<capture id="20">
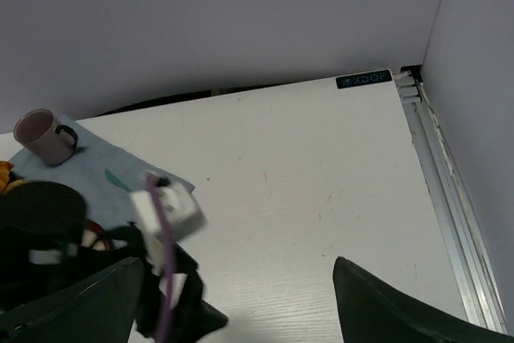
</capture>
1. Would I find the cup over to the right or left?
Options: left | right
left
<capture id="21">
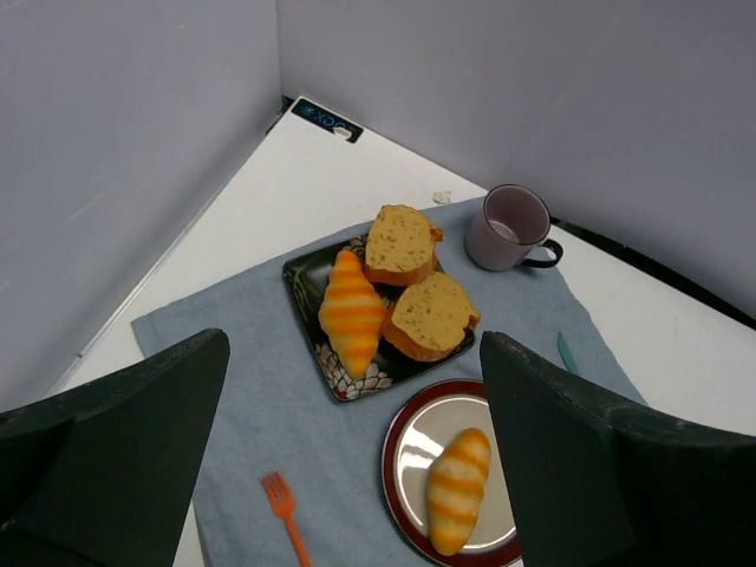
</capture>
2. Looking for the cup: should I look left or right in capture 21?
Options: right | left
right
